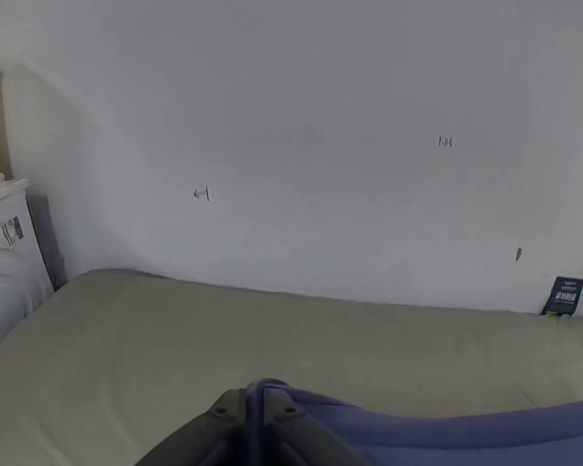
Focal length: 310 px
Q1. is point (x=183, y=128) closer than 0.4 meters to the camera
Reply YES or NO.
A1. NO

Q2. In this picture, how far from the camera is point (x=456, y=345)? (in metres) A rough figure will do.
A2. 0.68

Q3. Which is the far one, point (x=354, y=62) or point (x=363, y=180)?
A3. point (x=363, y=180)

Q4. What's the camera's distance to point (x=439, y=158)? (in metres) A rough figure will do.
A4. 0.74

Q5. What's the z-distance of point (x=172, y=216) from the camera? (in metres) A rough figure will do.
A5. 0.87

